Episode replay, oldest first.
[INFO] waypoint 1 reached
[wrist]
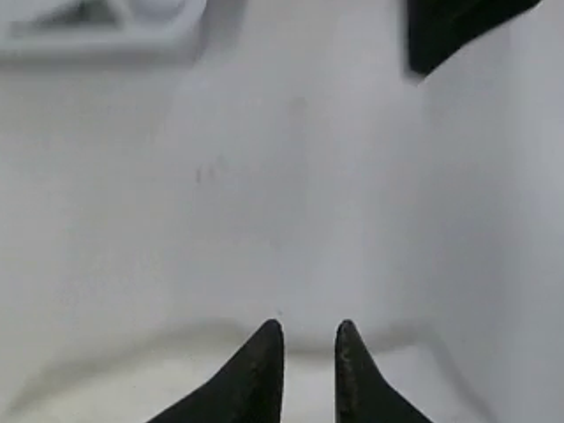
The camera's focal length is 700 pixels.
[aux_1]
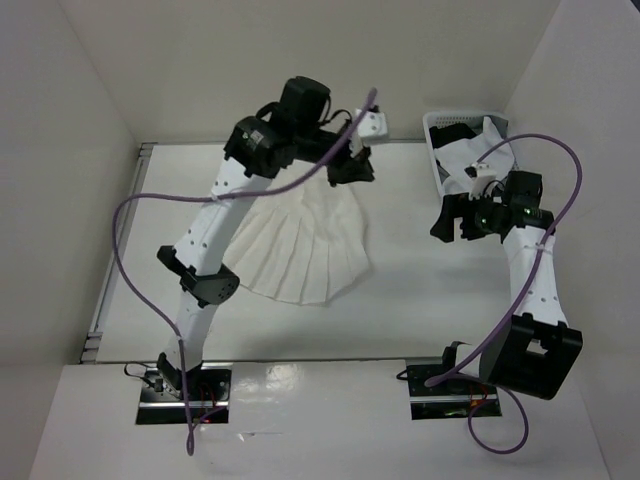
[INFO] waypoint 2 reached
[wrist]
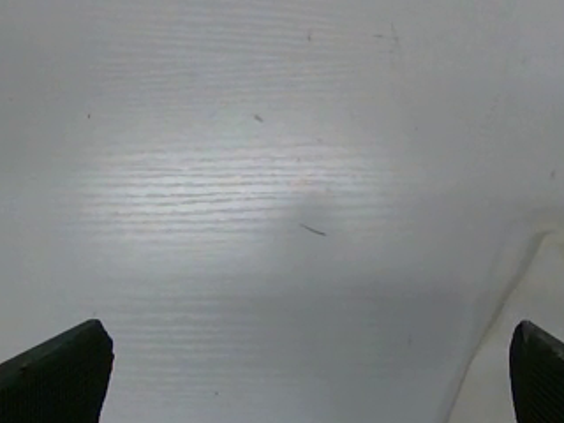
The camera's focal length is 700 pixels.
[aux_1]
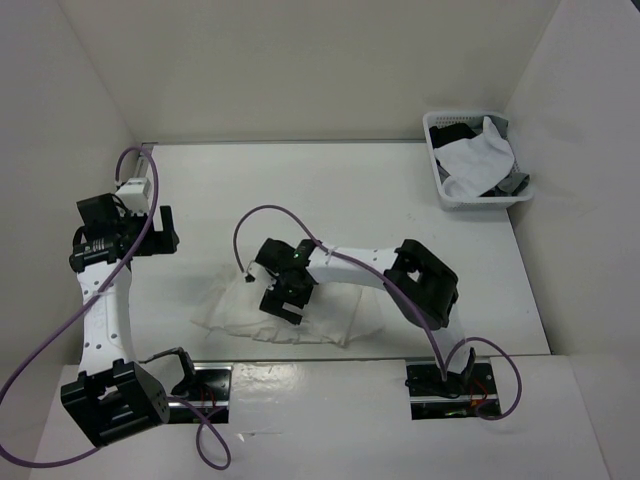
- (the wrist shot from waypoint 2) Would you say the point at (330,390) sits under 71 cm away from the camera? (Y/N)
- Y
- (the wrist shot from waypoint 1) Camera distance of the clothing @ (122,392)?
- 54.6 cm
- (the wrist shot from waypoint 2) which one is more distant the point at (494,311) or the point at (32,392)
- the point at (494,311)
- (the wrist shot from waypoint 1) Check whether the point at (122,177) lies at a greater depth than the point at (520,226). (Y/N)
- Y
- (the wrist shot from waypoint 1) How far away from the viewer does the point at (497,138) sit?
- 54.1 cm
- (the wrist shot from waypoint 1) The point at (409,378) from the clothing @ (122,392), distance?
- 22.5 cm
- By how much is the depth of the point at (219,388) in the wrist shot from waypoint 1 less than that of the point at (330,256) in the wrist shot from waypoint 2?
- 21.7 cm
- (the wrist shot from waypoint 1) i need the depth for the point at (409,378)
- 50.0 cm
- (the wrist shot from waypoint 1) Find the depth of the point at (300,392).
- 51.4 cm
